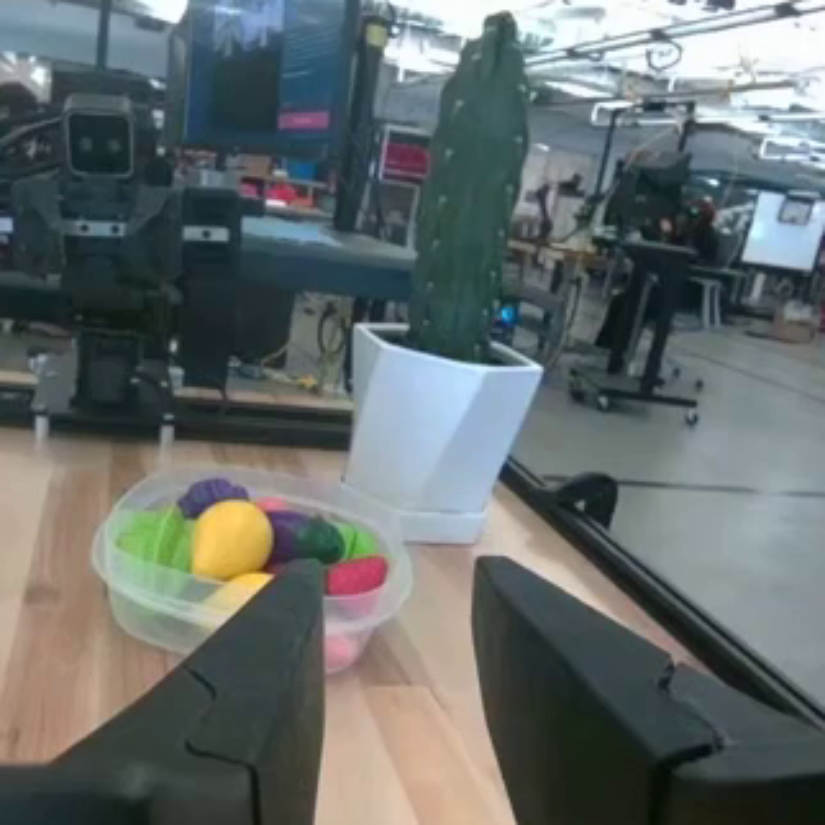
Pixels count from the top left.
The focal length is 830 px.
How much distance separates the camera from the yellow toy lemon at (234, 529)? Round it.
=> Looks like 44 centimeters.
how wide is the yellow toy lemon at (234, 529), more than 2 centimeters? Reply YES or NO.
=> YES
